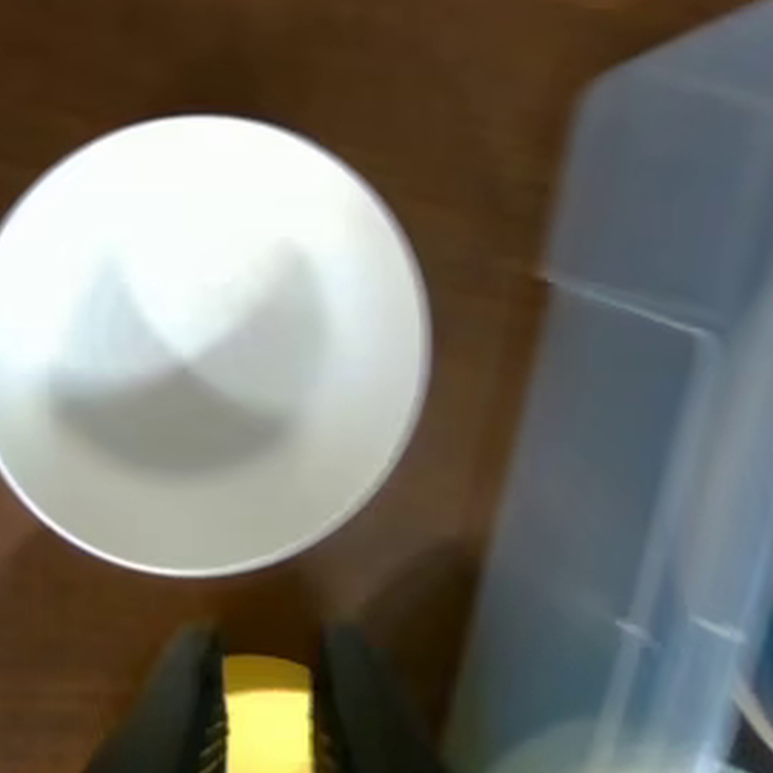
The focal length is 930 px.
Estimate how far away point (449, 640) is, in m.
0.32
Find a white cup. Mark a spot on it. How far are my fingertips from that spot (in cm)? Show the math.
Where the fingertips would meet: at (268, 669), depth ≈ 9.5 cm
White cup: at (201, 329), depth ≈ 28.6 cm
Ahead = object depth − fingertip depth = 28.6 − 9.5 = 19.1 cm
Right of the fingertips ≈ -2.3 cm
Down from the fingertips ≈ -3.8 cm
Total distance = √(ahead² + right² + down²) = √(19.1² + (-2.3)² + (-3.8)²) = 19.6 cm
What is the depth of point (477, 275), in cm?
30.3
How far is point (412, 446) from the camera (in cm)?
30.7
